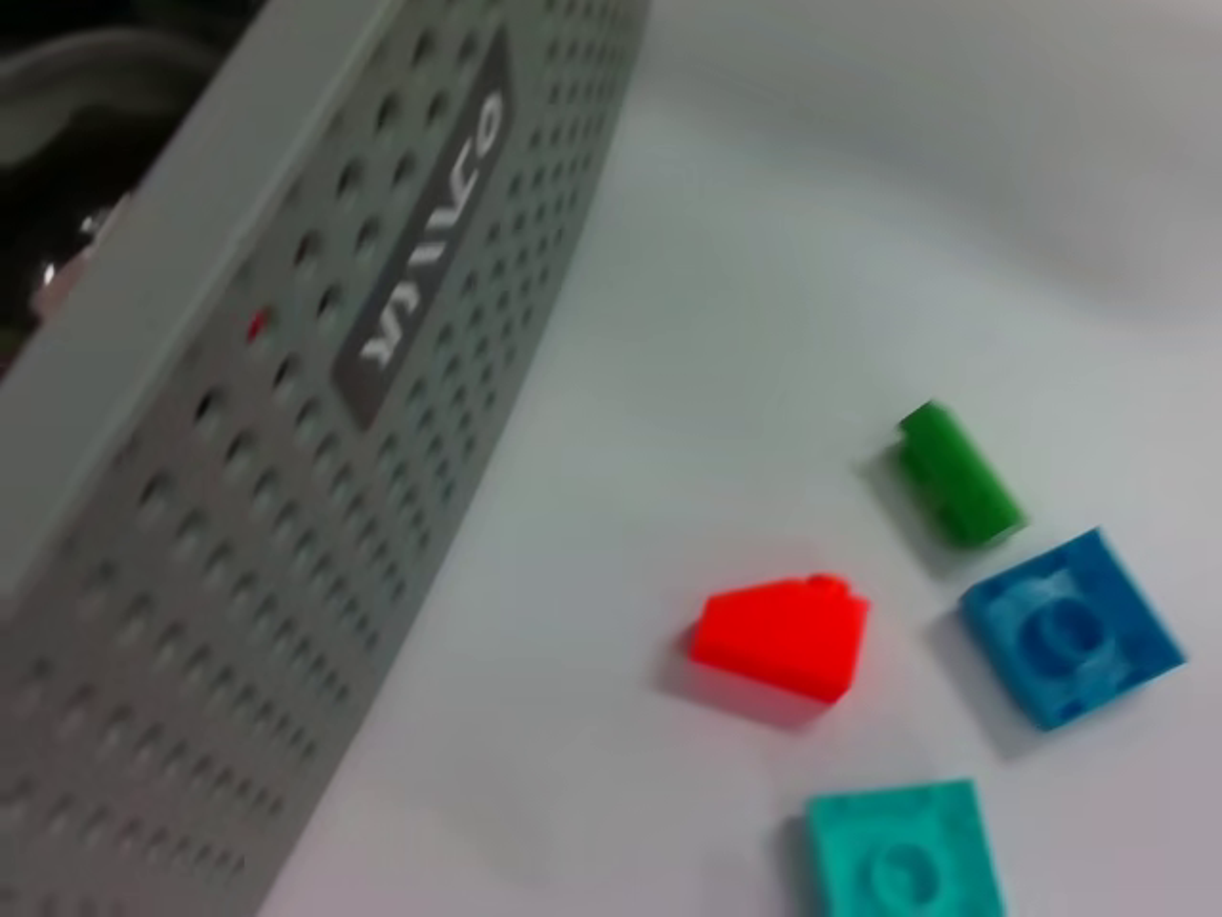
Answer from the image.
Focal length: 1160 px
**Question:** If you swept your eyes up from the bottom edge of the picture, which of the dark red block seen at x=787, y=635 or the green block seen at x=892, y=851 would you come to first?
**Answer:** the green block

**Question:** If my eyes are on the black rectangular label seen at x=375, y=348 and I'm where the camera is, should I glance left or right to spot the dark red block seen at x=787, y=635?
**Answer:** right

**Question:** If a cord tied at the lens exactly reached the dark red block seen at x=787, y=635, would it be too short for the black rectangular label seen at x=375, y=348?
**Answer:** no

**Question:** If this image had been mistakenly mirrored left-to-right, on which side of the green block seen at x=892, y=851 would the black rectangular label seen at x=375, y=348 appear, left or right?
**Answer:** right

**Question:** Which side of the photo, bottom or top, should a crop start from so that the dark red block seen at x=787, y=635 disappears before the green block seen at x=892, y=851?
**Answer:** top

